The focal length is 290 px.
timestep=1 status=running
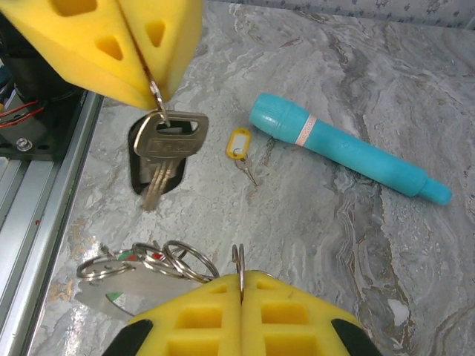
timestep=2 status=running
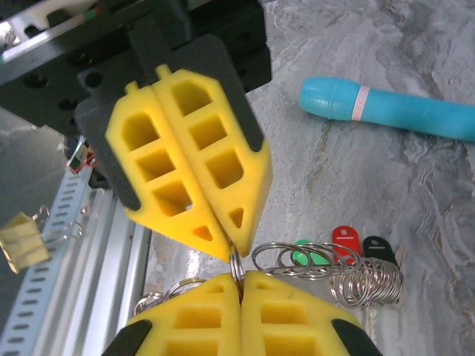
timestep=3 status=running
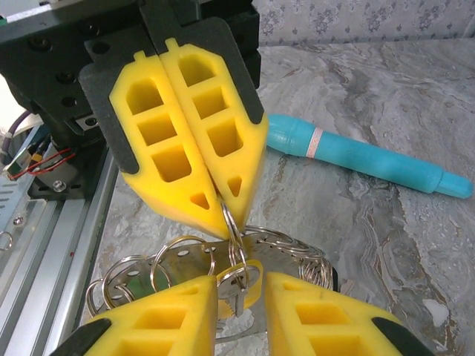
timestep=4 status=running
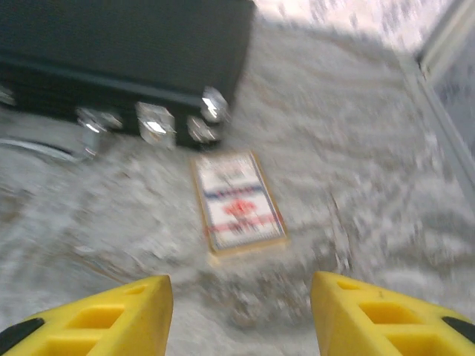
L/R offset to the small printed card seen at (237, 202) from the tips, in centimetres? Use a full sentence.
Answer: Laterally, the small printed card seen at (237, 202) lies away from the gripper tips by 0.1 centimeters to the left.
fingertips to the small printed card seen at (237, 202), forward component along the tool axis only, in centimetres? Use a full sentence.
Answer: The fingertips would draw even with the small printed card seen at (237, 202) after a forward move of 12.4 centimeters.
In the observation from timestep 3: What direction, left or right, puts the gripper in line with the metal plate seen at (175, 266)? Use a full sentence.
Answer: With respect to the fingers, the metal plate seen at (175, 266) is located on the left.
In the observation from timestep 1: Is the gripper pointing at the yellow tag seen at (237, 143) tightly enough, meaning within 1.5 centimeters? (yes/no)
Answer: No.
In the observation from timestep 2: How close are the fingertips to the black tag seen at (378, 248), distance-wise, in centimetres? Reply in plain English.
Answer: Straight-line range from the fingertips to the black tag seen at (378, 248): 18.1 centimeters.
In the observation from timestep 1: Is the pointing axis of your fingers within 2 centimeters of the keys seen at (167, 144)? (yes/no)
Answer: No.
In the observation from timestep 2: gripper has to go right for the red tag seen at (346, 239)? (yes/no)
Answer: Yes.
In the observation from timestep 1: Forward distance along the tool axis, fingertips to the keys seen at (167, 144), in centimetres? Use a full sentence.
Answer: Projected onto the approach axis, the distance from the fingertips to the keys seen at (167, 144) comes to 2.0 centimeters.
